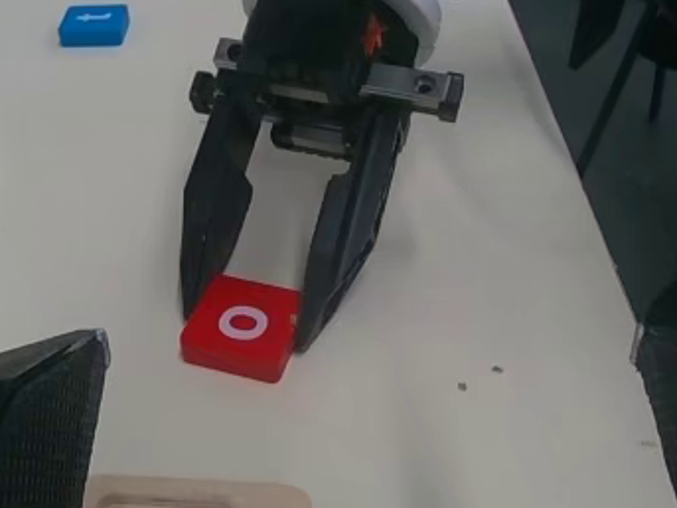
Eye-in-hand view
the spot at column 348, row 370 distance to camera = 0.244 m.
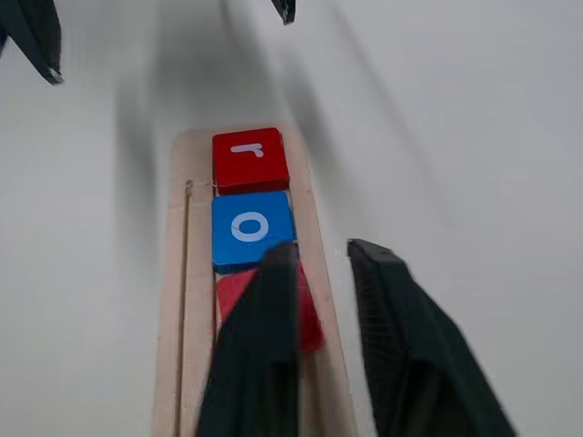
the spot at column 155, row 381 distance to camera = 0.117 m.
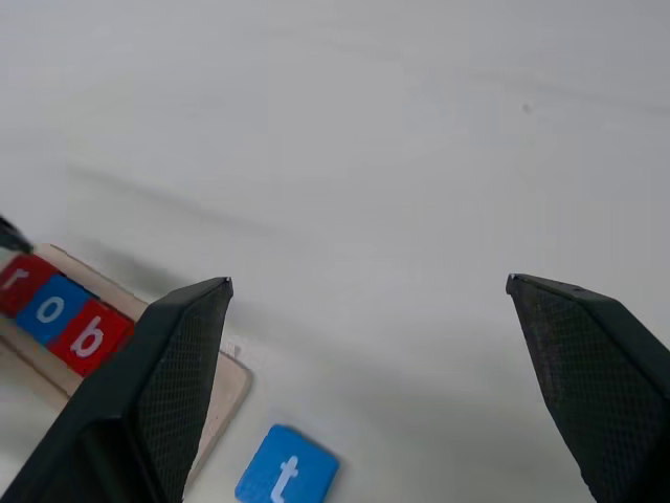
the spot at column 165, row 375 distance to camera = 0.065 m.
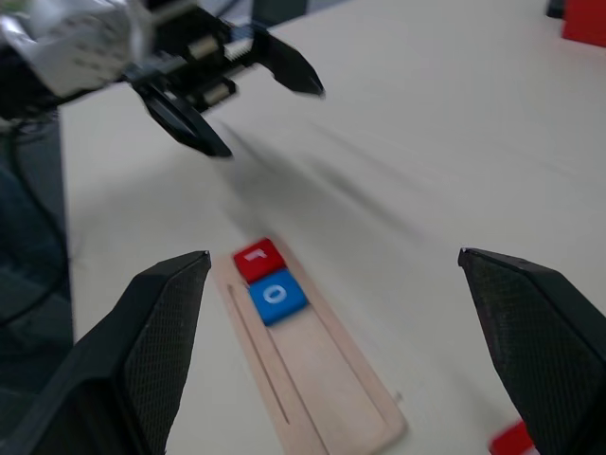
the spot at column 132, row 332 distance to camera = 0.061 m.
